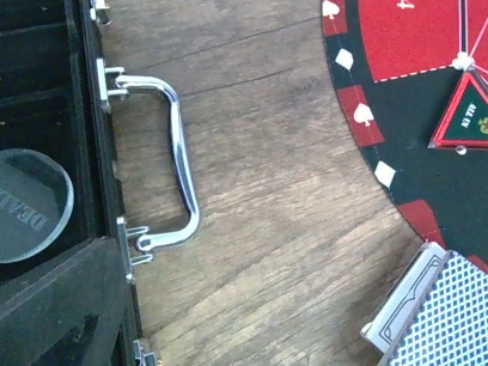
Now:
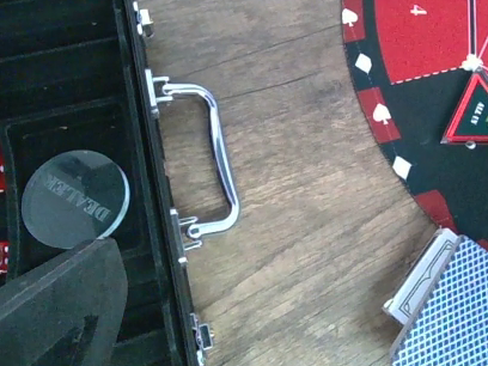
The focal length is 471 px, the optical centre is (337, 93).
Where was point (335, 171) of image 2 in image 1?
[310, 177]
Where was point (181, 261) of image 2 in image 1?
[128, 278]
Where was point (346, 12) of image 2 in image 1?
[326, 4]
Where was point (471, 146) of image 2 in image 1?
[462, 151]
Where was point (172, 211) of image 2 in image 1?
[120, 219]
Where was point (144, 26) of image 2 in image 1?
[98, 11]
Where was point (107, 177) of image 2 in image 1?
[47, 180]
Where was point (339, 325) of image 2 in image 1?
[310, 353]
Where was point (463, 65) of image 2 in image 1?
[453, 63]
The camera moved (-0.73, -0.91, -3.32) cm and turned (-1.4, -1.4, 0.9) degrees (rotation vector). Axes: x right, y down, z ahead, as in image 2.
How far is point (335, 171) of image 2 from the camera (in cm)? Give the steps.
In image 1: (310, 177)
Lens distortion: small
Corrected for the turn = (310, 177) rotated by (1.4, 1.4, -0.9) degrees = (323, 165)
Disparity in x = 323 - 335 = -12 px
Pixels from centre = 323 - 337 = -14 px
Depth = (focal length * move right - pixels from centre * move ahead) / disparity = (471 * (-0.73) - (-14) * (-3.32)) / (-12) = (-343.83 - 46.48) / (-12) = -390.31 / (-12) = 32.5 cm
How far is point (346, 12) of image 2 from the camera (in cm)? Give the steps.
In image 1: (326, 4)
Lens distortion: small
Corrected for the turn = (326, 4) rotated by (1.4, 1.4, -0.9) degrees = (336, -8)
Disparity in y = -8 - 12 = -20 px
Pixels from centre = -8 - 93 = -101 px
Depth = (focal length * move down - pixels from centre * move ahead) / disparity = (471 * (-0.91) - (-101) * (-3.32)) / (-20) = (-428.61 - 335.32) / (-20) = -763.93 / (-20) = 38.2 cm
